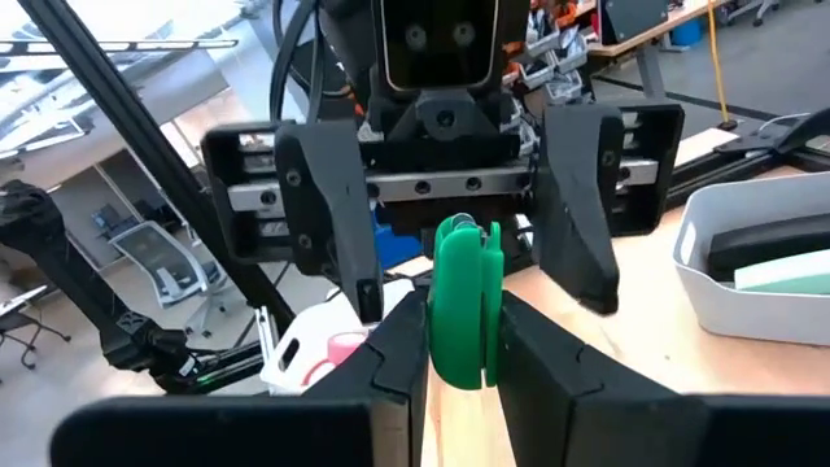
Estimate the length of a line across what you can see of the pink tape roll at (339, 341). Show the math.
Physical size ≈ 4.8 cm
Edges: (328, 357), (356, 332)
Size in pixels = sqrt((356 - 328)^2 + (357 - 332)^2) = 38 px
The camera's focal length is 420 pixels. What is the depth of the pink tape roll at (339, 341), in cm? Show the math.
Depth = focal length * physical size / size in pixels = 420 * 4.8 / 38 = 53.1 cm
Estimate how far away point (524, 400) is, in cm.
7.7
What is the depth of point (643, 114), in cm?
16.4
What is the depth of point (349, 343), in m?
0.553
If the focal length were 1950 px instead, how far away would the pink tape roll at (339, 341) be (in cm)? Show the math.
Depth = focal length * physical size / size in pixels = 1950 * 4.8 / 38 = 246.3 cm
